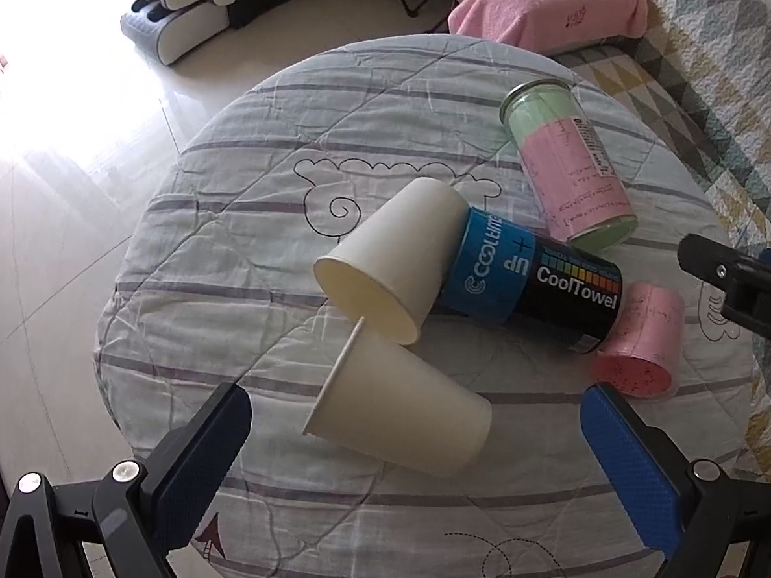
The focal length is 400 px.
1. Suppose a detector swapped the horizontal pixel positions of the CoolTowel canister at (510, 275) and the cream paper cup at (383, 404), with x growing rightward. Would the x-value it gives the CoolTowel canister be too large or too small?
too small
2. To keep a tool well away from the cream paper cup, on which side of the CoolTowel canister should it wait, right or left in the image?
right
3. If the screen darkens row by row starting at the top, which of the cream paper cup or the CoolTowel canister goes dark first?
the CoolTowel canister
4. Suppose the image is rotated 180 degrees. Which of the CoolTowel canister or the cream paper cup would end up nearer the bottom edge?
the CoolTowel canister
